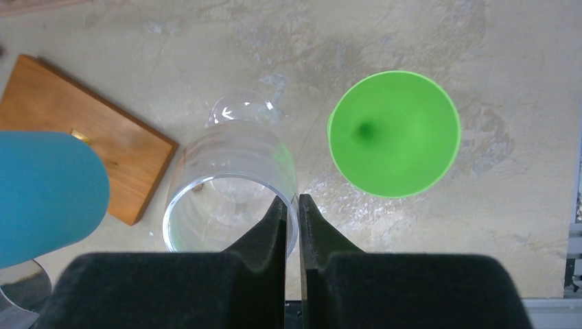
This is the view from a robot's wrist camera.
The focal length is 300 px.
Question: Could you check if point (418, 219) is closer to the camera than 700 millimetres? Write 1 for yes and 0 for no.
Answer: 1

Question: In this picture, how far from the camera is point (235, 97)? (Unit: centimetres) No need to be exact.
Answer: That's 36 centimetres.

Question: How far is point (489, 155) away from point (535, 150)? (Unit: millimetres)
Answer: It comes to 53 millimetres.

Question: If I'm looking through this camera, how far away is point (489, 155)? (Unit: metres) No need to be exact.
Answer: Roughly 0.35 metres.

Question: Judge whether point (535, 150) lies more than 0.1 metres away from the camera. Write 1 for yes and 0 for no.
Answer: 1

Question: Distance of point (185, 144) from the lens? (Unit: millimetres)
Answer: Its depth is about 374 millimetres.

